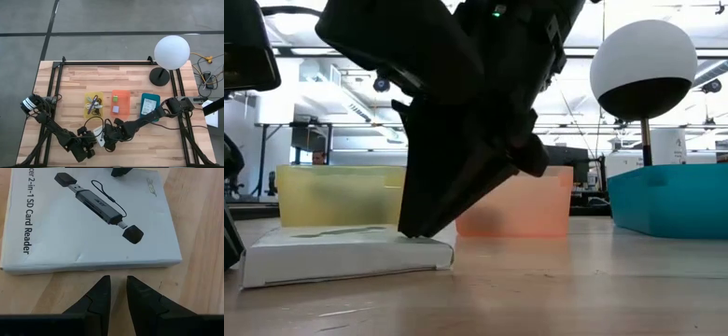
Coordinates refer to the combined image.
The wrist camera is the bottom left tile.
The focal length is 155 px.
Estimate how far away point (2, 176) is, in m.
0.111
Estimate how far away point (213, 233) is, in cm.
13.9
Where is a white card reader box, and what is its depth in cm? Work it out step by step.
Location: (89, 220)
Edges: (5, 221), (172, 221)
Apparent span = 172 - 5 = 167 px
Real span: about 11.5 cm
Distance = focal length * real span / apparent span = 155 * 11.5 / 167 = 10.7 cm
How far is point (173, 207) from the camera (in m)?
0.137
